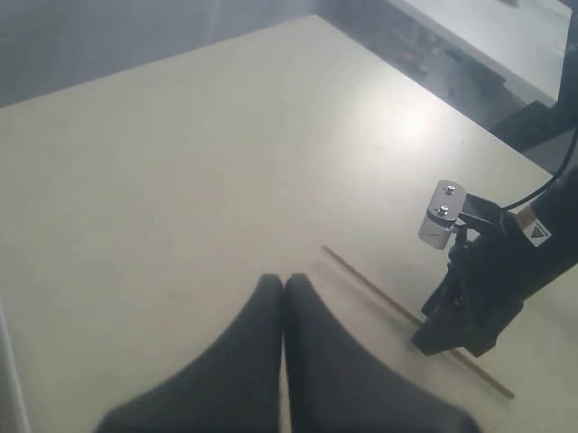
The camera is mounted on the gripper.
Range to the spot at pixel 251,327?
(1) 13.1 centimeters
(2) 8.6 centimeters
(2)
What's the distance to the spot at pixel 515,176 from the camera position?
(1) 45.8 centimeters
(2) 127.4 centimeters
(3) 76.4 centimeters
(3)
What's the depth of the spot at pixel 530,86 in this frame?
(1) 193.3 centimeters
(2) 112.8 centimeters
(2)
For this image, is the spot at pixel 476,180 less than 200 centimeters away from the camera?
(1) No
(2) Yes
(2)
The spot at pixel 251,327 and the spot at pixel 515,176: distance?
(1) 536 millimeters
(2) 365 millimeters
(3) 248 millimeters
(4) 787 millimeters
(4)
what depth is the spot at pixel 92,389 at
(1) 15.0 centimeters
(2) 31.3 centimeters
(2)
